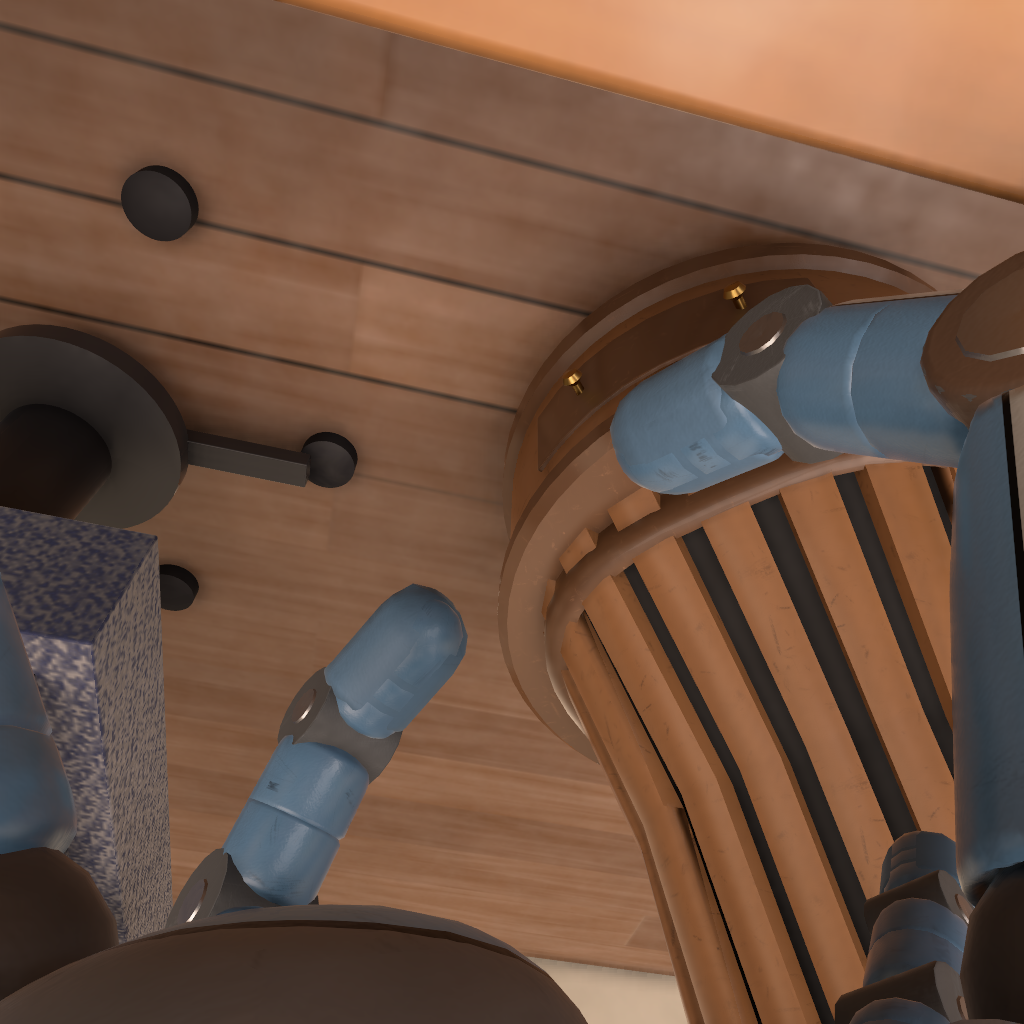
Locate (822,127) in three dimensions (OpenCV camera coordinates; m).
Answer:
(0.032, -0.039, 0.081)

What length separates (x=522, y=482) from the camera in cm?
84.7

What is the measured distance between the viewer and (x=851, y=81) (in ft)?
0.258

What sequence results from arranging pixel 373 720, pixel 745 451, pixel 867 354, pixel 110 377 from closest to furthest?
1. pixel 867 354
2. pixel 745 451
3. pixel 373 720
4. pixel 110 377

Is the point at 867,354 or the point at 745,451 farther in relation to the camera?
the point at 745,451

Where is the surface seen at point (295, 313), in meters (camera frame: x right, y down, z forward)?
(-0.245, -0.225, 0.897)

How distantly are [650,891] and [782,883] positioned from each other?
1.145 metres

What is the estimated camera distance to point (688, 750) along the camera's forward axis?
0.655m

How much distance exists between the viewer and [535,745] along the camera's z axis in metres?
1.351

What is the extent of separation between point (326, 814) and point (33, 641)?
320 millimetres

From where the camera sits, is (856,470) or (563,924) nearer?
(856,470)

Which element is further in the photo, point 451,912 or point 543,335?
point 451,912

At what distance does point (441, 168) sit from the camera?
0.802m

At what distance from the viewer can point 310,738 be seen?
16.3 cm

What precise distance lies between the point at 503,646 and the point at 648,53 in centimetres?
76.7

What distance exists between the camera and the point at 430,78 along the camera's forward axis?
75.4 centimetres

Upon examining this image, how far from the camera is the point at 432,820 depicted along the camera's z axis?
149.2cm

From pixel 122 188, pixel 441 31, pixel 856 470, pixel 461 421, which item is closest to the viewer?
pixel 441 31

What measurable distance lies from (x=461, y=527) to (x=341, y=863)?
35.34 inches

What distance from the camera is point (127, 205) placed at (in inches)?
31.69

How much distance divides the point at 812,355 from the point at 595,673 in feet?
2.079

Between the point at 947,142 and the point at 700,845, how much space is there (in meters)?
0.633

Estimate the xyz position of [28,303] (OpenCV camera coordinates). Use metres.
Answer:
(-0.547, -0.236, 0.897)
